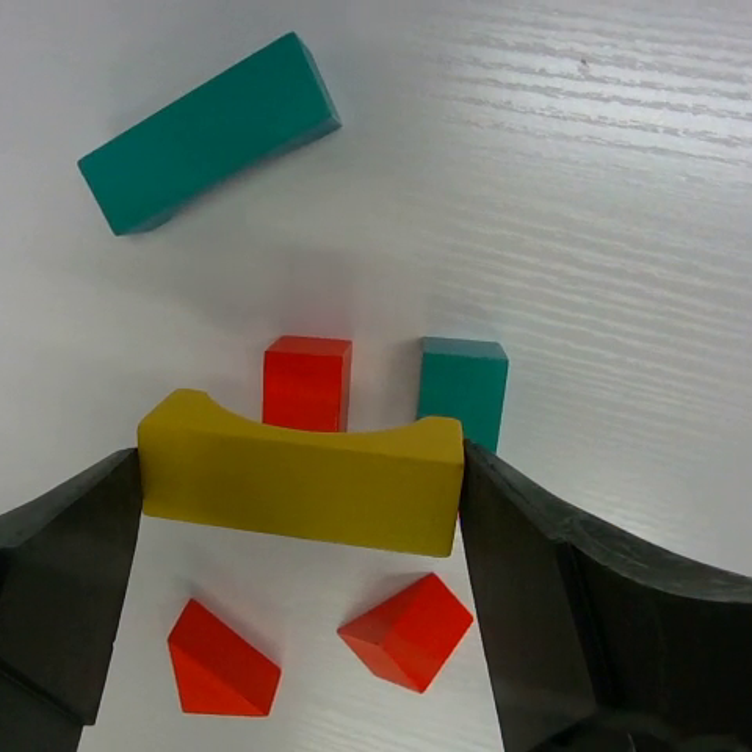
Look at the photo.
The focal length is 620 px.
The overall length of the teal bar at 210,133 works out to 7.5 cm.
Side to side, the width of the teal bar at 210,133 is about 2.6 cm.
The depth of the upright teal block at 462,389 is 18.4 cm.
Checking the upright red block at 307,381 against the yellow arch block at 301,478, the farther from the camera turns out to be the upright red block.
